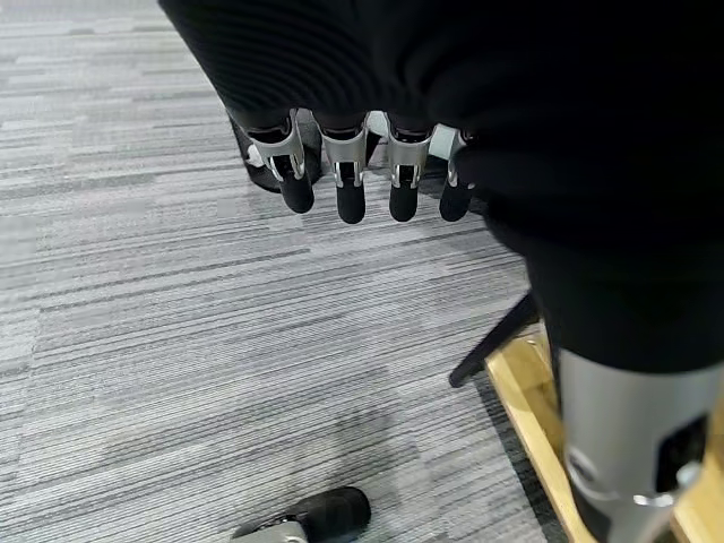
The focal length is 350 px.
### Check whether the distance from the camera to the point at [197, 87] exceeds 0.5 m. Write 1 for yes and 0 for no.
1

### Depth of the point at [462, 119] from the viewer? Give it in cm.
approx. 6.2 cm

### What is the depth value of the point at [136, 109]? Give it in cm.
approx. 82.9 cm

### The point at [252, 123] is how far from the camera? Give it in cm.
approx. 10.3 cm

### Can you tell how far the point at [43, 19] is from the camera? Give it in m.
approx. 0.995 m

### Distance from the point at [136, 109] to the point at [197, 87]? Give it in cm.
approx. 16.4 cm

